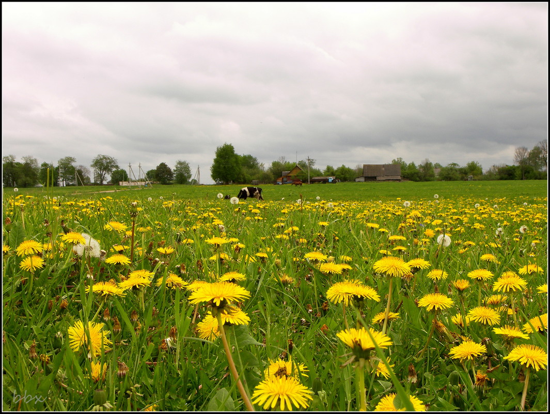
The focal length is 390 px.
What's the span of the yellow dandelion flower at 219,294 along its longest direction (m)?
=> 0.049
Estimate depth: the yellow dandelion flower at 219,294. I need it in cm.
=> 31.9
